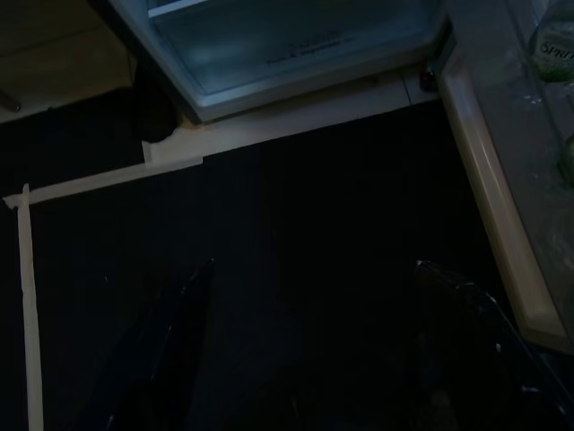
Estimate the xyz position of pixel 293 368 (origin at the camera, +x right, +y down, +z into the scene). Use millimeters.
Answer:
(6, 258, 613)

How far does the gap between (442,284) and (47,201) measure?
0.82 m

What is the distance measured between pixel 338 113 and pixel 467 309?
2.191 feet

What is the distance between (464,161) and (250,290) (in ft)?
1.45

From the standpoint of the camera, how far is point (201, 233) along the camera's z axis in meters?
0.68

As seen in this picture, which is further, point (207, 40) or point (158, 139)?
point (158, 139)

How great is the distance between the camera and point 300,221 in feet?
2.19

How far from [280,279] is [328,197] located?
0.563 ft

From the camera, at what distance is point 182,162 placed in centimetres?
71.0

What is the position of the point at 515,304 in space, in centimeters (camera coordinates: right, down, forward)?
(34.6, 13.8, 56.0)

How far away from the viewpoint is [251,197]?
686 millimetres

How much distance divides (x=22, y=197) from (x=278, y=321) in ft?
1.87

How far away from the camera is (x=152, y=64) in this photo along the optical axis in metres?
0.53

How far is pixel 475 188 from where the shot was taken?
2.057 ft

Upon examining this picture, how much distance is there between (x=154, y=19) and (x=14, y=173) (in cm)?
50.0

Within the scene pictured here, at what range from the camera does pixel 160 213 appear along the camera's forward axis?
0.69 metres

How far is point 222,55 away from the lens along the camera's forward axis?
23.38 inches

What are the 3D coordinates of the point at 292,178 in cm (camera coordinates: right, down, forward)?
(0.5, -6.8, 68.9)

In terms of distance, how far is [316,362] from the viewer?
611mm
